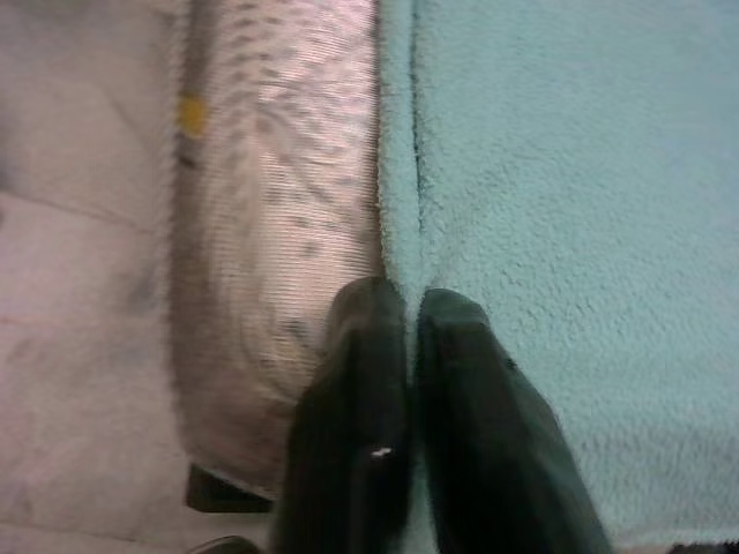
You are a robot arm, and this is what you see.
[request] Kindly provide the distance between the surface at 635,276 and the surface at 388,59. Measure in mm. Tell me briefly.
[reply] The estimated distance from the surface at 388,59 to the surface at 635,276 is 81 millimetres.
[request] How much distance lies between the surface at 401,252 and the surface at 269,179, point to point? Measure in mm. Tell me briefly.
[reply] The surface at 401,252 and the surface at 269,179 are 32 millimetres apart.
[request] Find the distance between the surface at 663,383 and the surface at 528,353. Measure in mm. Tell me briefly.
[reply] Measured point to point, the surface at 663,383 and the surface at 528,353 are 35 millimetres apart.
